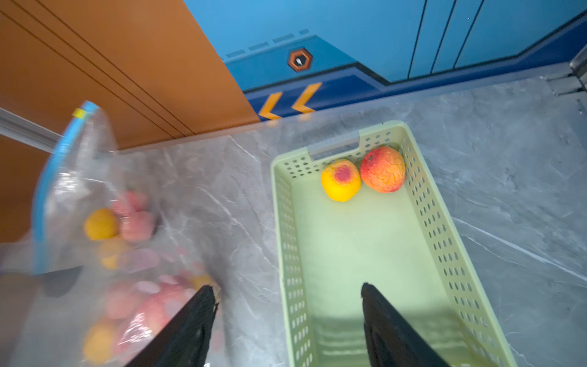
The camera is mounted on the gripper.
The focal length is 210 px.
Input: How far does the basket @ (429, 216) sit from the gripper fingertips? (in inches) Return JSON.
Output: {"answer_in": 10.4}
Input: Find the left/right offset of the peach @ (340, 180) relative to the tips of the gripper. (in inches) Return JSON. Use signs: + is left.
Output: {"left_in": -3.2}
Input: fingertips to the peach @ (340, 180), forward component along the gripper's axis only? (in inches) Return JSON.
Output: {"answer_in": 8.8}
